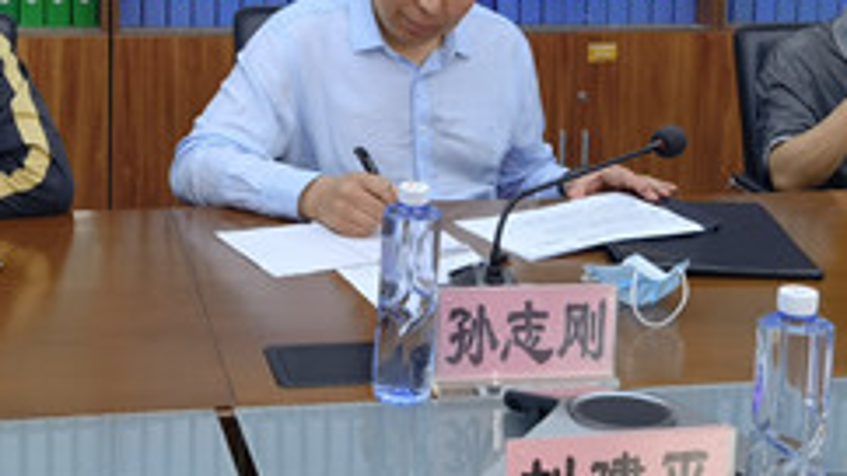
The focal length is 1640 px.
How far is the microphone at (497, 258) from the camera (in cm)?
207.6
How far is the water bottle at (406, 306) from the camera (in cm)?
171.3
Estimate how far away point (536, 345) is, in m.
1.730
